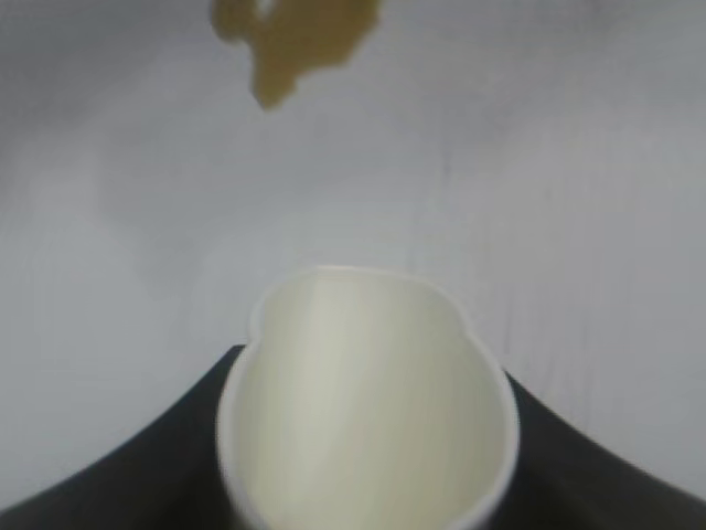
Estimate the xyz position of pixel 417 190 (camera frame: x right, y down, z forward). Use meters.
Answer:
(0.021, -0.022, 0.206)

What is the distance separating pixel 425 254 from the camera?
0.20 m

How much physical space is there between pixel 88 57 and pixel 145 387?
137mm

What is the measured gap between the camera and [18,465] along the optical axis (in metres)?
0.24

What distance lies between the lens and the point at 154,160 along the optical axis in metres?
0.23

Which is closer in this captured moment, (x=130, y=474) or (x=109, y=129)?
(x=130, y=474)

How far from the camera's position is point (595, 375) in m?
0.19

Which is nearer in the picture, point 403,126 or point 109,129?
point 403,126

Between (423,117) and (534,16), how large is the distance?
0.05m

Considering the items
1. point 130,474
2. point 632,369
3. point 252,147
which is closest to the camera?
point 130,474

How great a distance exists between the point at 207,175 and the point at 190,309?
0.175 feet

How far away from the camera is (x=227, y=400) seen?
95 millimetres

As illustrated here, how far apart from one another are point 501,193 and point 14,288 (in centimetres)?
20.4

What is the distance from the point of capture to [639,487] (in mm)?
69

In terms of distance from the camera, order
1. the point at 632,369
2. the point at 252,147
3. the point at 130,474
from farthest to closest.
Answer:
the point at 252,147 → the point at 632,369 → the point at 130,474

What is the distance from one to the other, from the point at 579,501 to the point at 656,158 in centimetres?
15.4

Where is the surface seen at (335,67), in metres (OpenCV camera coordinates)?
(-0.009, -0.068, 0.215)

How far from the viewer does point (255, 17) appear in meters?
0.22

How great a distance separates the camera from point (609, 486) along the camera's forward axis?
6.9 centimetres

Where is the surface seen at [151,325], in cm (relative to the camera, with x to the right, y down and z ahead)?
(-8.3, 3.0, 22.8)

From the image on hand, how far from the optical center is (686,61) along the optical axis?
0.606 feet

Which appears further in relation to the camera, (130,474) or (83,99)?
(83,99)

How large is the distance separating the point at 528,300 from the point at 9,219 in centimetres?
21.6
